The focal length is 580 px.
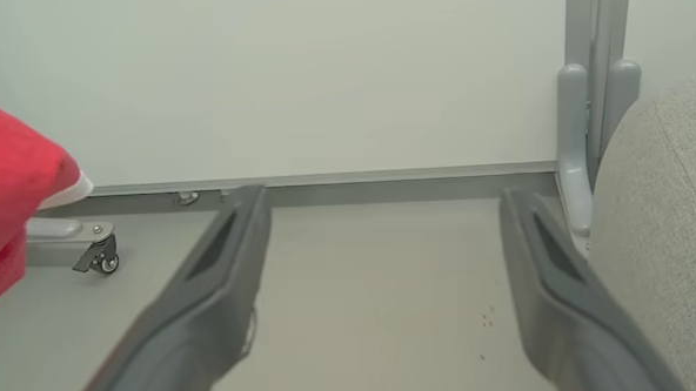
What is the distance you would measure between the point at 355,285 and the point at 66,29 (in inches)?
22.94

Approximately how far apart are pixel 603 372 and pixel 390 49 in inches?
30.22

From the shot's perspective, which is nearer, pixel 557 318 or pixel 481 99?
pixel 557 318

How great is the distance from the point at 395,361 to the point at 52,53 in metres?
0.69

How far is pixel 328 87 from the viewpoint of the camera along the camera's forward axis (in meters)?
0.85

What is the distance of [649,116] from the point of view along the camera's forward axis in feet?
1.62

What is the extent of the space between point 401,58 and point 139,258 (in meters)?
0.56

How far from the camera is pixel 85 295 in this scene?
0.94 metres

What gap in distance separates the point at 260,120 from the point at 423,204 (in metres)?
0.30

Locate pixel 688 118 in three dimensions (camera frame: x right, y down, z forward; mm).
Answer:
(273, -62, 450)

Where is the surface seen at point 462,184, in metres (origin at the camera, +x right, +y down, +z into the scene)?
(0.195, -0.018, 0.976)

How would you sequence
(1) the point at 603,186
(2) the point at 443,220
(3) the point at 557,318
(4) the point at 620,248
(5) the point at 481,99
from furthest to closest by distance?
(2) the point at 443,220
(5) the point at 481,99
(1) the point at 603,186
(4) the point at 620,248
(3) the point at 557,318

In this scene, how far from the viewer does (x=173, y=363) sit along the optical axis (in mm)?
75

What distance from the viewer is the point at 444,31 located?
77.5cm

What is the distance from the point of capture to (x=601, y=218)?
1.806 feet

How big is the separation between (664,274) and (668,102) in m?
0.18

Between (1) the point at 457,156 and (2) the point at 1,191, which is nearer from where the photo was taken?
(2) the point at 1,191

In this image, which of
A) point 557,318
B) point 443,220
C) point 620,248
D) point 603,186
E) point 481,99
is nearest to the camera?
point 557,318

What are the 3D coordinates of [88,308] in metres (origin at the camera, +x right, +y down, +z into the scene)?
(-0.401, 0.174, 0.912)

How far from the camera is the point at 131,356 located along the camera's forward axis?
0.07 m

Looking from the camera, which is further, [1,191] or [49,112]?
[49,112]

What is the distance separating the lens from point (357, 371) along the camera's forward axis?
0.73m

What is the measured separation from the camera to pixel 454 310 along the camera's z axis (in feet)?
2.54
